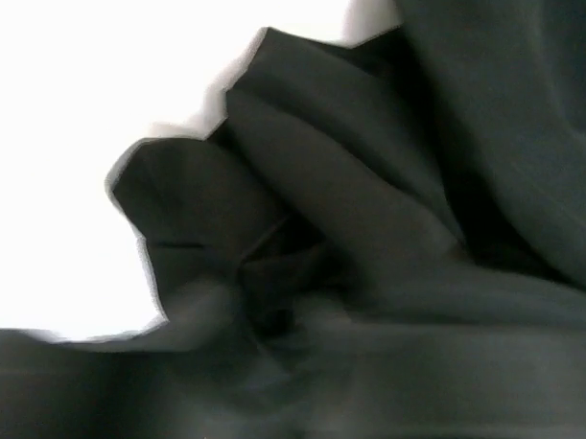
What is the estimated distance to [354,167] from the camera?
0.444ft

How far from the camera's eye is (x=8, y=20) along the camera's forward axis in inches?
4.66

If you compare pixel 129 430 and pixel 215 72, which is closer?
pixel 129 430

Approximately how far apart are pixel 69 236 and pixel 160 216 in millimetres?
59

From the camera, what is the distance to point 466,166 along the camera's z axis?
142 millimetres

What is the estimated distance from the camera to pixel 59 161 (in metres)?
0.152

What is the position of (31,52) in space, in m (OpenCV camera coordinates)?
(-0.088, -0.056, 0.125)

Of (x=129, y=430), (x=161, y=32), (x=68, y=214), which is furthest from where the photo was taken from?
(x=68, y=214)

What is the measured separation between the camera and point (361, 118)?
137 millimetres

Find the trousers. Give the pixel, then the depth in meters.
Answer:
(372, 232), 0.129 meters

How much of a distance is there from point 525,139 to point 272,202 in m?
0.095

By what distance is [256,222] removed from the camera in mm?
142

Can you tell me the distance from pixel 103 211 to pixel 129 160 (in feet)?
0.108

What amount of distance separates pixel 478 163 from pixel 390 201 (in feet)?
0.123

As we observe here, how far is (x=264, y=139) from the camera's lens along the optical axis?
13.9 cm

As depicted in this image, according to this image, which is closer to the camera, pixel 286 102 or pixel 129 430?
pixel 129 430

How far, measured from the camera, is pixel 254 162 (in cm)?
14.1

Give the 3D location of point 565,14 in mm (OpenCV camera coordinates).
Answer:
(101, -76, 141)
